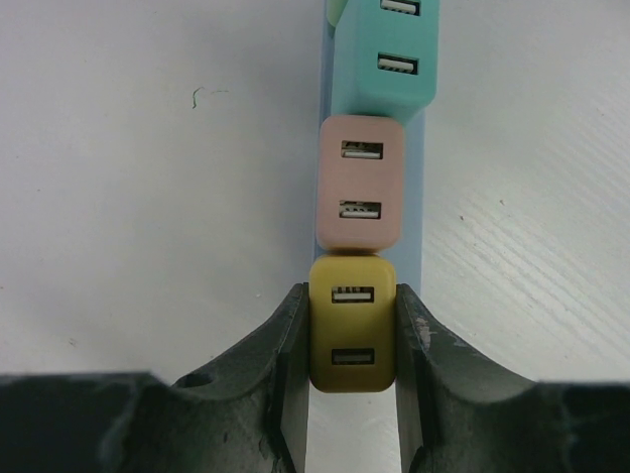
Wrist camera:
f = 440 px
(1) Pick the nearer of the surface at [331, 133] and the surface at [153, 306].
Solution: the surface at [331, 133]
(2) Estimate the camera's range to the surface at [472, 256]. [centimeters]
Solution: ~19.4 centimetres
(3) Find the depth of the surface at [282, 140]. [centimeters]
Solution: ~20.3 centimetres
